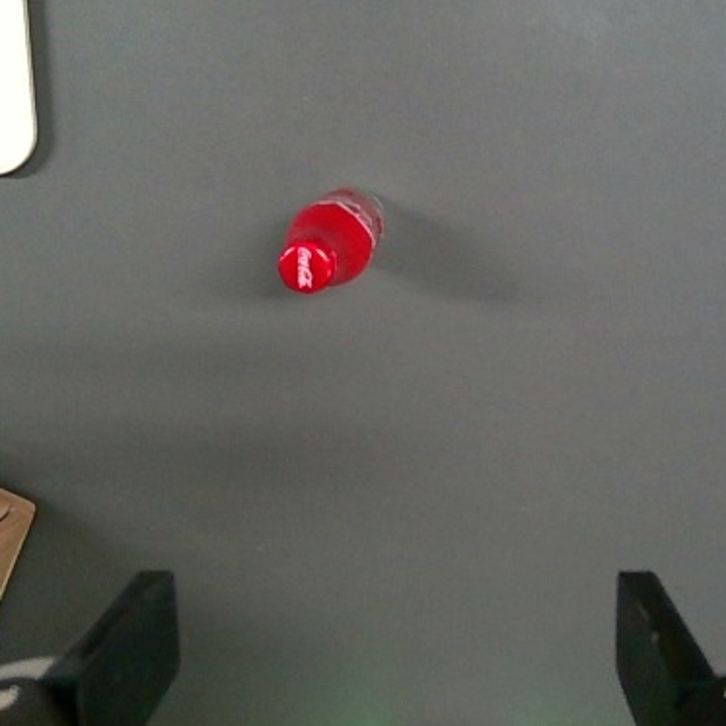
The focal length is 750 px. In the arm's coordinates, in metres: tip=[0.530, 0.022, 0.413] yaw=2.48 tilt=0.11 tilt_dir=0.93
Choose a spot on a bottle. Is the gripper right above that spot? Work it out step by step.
Bottle: at (337, 230)
Where the gripper would land: (423, 263)
Gap right in the image ≈ -0.045 m
Gap up in the image ≈ 0.043 m
Image right, in the arm's axes = (cos(yaw), sin(yaw)) = (cos(2.48), sin(2.48)) = (-0.789, 0.614)
Image up, in the arm's axes = (-sin(yaw), cos(yaw)) = (-0.614, -0.789)
Move = gap right × image right + gap up × image up = -0.045 × (-0.789, 0.614) + 0.043 × (-0.614, -0.789) = (0.009, -0.062) m
Goal = tip + move = (0.530, 0.022) + (0.009, -0.062) = (0.539, -0.040) m
Length of the move = √(0.009² + (-0.062)²) = 0.063 m
Lined up (within 0.02 m)? 0.063 ≥ 0.02, so no
